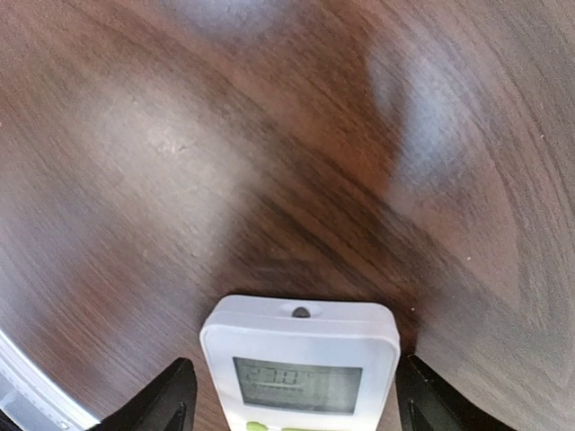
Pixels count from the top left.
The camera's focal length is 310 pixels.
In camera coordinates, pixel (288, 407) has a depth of 8.3 cm.
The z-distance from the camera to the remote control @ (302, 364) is 7.5 cm.
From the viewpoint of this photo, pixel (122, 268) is 9.3 cm away.
